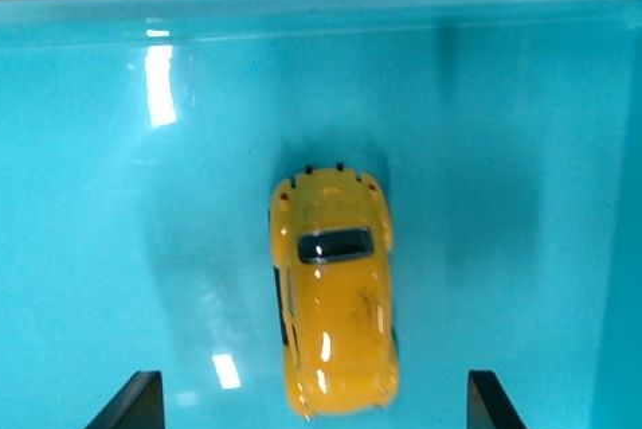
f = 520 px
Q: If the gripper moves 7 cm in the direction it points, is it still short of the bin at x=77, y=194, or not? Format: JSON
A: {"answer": false}
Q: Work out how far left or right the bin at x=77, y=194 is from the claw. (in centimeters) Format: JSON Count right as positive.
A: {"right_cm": -8.8}
